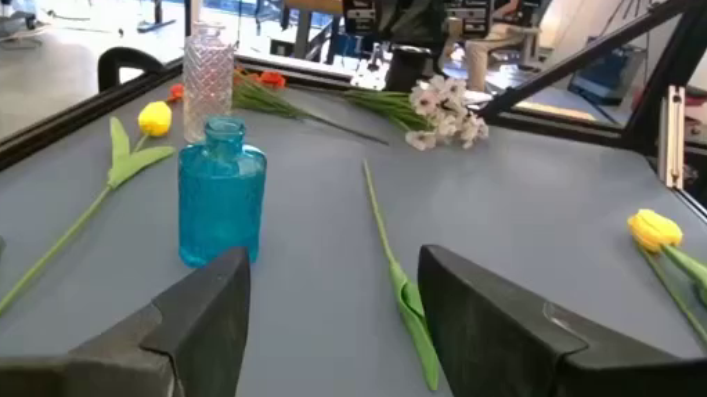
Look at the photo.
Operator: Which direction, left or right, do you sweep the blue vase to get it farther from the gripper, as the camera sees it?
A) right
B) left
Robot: B
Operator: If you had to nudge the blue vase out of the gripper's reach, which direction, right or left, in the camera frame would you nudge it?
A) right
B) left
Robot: B
